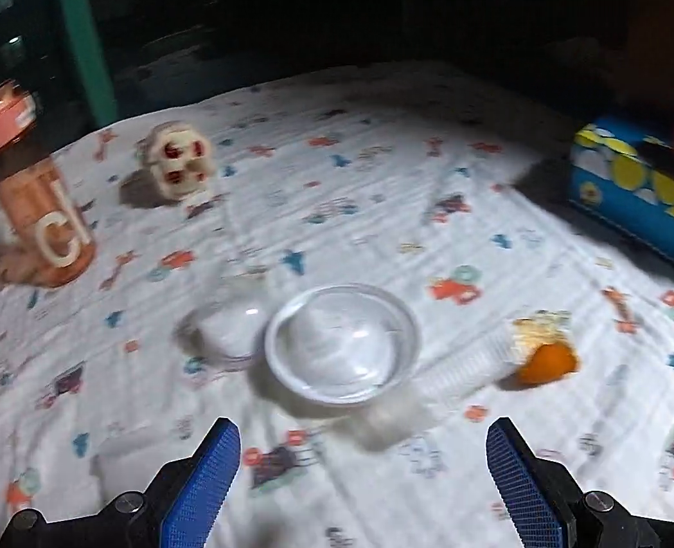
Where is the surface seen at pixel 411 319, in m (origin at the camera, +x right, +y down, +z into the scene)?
(0.048, 0.029, 0.250)

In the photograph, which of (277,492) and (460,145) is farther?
(460,145)

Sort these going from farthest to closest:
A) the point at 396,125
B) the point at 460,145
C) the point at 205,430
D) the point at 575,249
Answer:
the point at 396,125 > the point at 460,145 > the point at 575,249 > the point at 205,430

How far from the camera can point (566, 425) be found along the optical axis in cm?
19.8

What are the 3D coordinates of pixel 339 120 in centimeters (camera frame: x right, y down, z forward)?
(0.2, -21.6, 52.8)

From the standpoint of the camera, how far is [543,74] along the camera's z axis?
56.4 cm

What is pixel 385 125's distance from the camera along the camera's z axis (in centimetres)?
50.4

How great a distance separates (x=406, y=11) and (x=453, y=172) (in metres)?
0.501

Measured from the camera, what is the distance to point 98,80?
17.36 inches

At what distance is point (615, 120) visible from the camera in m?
0.325

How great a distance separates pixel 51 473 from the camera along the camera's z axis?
199 millimetres

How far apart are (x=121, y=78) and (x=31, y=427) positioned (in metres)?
0.483

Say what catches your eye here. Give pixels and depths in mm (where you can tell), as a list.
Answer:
- orange peel scrap (543, 350): 212 mm
- orange water bottle (33, 192)
- patterned tablecloth (348, 533): 172 mm
- small clear lid (232, 327)
- clear plastic cup (342, 343)

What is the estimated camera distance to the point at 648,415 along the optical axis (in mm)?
186

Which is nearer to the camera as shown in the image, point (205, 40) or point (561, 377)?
point (561, 377)

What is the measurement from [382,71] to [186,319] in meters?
0.572

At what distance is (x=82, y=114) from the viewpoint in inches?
17.88
